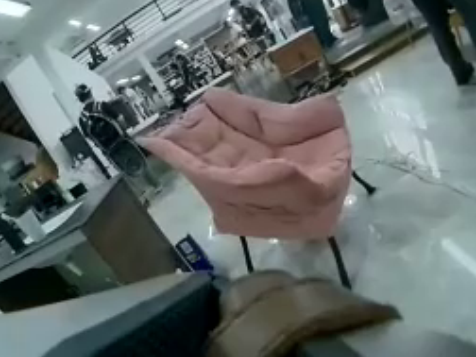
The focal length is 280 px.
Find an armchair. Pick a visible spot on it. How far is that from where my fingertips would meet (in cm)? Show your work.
Where the fingertips would meet: pixel (192, 274), depth ≈ 10.7 cm
Armchair: pixel (272, 161), depth ≈ 88.3 cm
Forward = object depth − fingertip depth = 88.3 − 10.7 = 77.6 cm
Right of the fingertips ≈ 20.4 cm
Down from the fingertips ≈ 1.3 cm
Total distance = √(forward² + right² + down²) = √(77.6² + 20.4² + 1.3²) = 80.2 cm
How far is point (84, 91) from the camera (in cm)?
377.0
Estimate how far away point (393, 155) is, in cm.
149.9
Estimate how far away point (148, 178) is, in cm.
375.2
